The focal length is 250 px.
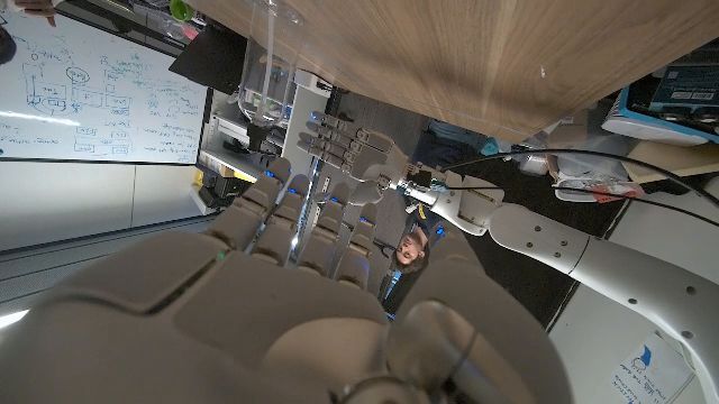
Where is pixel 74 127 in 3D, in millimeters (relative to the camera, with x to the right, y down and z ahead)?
(-1636, -436, 1458)

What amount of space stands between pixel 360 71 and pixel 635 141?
137.9 cm

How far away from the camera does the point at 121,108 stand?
5.219 feet

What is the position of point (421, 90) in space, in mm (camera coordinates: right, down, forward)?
(128, -207, 474)

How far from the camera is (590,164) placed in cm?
115.6

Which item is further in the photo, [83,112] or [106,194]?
[106,194]

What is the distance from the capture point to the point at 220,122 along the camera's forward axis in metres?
2.105

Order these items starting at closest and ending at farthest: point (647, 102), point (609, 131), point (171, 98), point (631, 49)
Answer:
1. point (631, 49)
2. point (647, 102)
3. point (609, 131)
4. point (171, 98)

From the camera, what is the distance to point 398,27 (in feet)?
0.827

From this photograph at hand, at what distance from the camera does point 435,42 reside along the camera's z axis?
255 mm

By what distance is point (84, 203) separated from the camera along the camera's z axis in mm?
1727

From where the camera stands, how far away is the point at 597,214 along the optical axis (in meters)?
1.557

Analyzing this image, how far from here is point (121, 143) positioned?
166.1 cm

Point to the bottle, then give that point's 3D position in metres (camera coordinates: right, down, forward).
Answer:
[271,67], at (-0.113, -0.176, 0.339)

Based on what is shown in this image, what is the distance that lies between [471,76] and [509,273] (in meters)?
1.887

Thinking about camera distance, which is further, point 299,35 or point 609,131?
point 609,131

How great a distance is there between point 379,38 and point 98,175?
7.529 feet

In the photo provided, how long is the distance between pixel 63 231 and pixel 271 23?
2.348 m
